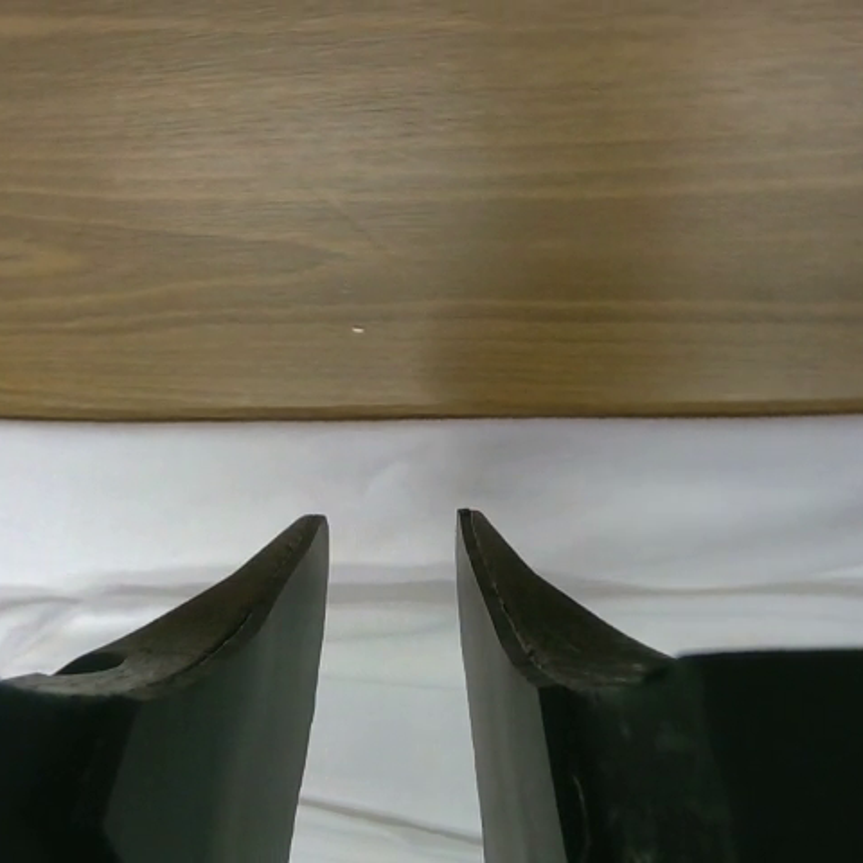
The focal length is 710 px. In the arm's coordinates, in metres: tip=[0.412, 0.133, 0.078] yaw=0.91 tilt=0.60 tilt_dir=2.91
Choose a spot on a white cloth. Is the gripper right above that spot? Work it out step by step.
White cloth: at (646, 486)
Where the gripper would land: (445, 451)
Error right in the picture ≈ 0.053 m
Error up in the picture ≈ -0.006 m
Picture right, in the arm's axes = (cos(yaw), sin(yaw)) = (cos(0.91), sin(0.91)) = (0.614, 0.790)
Picture up, in the arm's axes = (-sin(yaw), cos(yaw)) = (-0.790, 0.614)
Move = error right · picture right + error up · picture up = 0.053 · (0.614, 0.790) + (-0.006) · (-0.790, 0.614) = (0.037, 0.038) m
Target = tip + move = (0.412, 0.133) + (0.037, 0.038) = (0.449, 0.171) m
Distance to move = √(0.037² + 0.038²) = 0.053 m
Lined up (within 0.02 m)? 0.053 ≥ 0.02, so no
